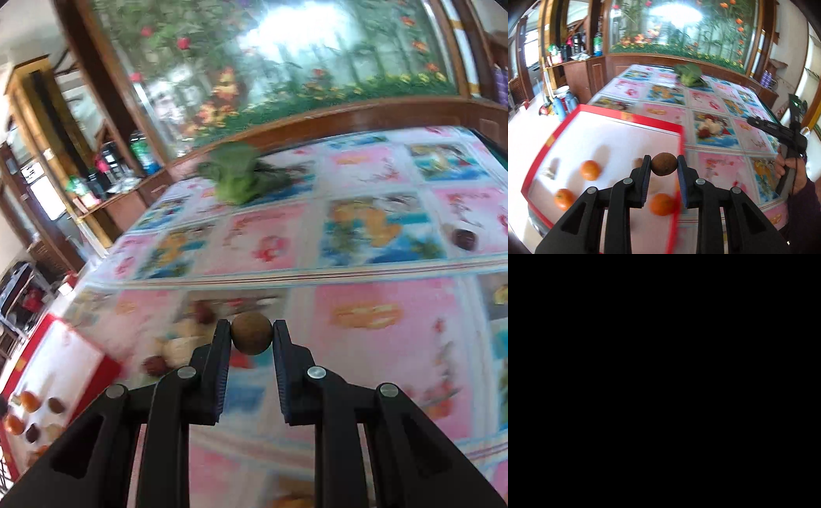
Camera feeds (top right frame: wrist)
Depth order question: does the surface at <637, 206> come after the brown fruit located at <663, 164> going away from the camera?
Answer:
No.
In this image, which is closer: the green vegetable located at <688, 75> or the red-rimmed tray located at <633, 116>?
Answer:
The red-rimmed tray.
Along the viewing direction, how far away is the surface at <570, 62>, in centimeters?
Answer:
91.4 centimeters.
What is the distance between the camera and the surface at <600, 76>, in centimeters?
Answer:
119.6 centimeters.
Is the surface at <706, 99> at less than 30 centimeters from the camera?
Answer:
No.
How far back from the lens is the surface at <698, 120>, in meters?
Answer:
0.304 meters.
